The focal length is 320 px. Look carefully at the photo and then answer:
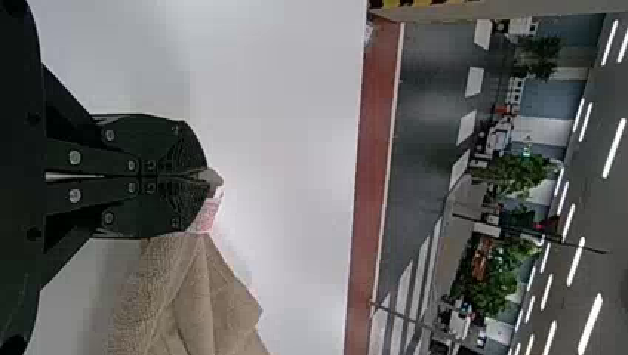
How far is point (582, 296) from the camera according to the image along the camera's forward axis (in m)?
6.215

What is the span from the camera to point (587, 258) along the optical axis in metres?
6.493

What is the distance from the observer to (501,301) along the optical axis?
932.8 centimetres

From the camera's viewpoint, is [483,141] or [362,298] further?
[483,141]

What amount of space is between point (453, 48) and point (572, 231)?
6786 mm

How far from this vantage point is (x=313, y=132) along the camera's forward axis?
1.537 ft

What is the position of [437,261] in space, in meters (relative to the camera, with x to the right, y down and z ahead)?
(2.609, 1.798, 6.756)

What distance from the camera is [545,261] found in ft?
35.216

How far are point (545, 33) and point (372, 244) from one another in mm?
13407

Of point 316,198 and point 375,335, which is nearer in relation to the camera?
point 316,198

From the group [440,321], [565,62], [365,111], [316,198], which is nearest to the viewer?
[316,198]

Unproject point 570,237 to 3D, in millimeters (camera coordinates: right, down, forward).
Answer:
(6714, 1605, 8301)

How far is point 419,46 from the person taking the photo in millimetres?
3337

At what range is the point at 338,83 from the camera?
49.5cm

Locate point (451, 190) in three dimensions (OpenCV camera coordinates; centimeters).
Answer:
(281.3, 28.6, 658.1)

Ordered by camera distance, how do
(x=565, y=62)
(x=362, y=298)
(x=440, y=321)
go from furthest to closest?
(x=565, y=62), (x=440, y=321), (x=362, y=298)

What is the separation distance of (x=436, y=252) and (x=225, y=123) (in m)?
6.835

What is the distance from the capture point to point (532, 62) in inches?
487.26

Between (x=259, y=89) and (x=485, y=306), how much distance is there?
10888mm

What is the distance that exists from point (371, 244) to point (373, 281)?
1.867 ft

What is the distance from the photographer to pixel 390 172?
3358 mm

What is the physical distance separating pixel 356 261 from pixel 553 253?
32.745 feet

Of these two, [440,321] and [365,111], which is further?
[440,321]
